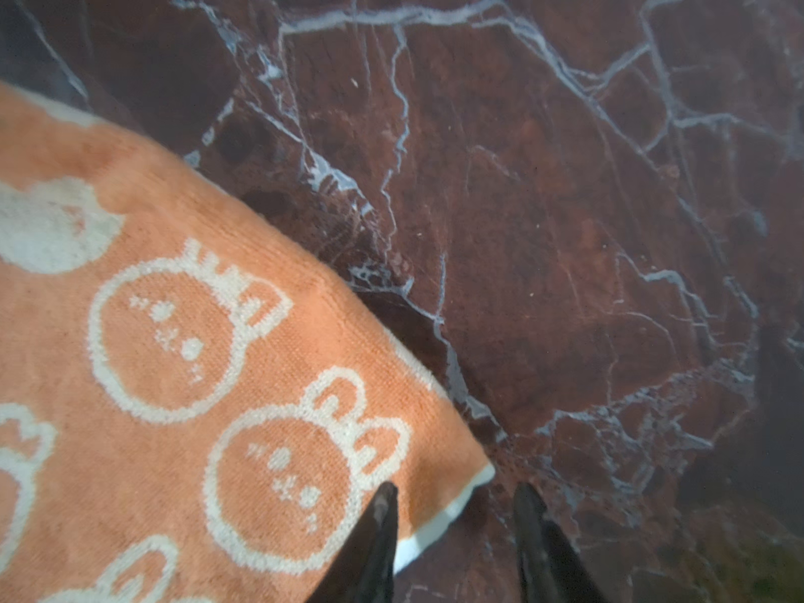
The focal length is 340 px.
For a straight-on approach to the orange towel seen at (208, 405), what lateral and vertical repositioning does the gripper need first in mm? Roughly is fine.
77 millimetres left / 11 millimetres up.
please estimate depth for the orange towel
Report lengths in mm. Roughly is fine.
109 millimetres.
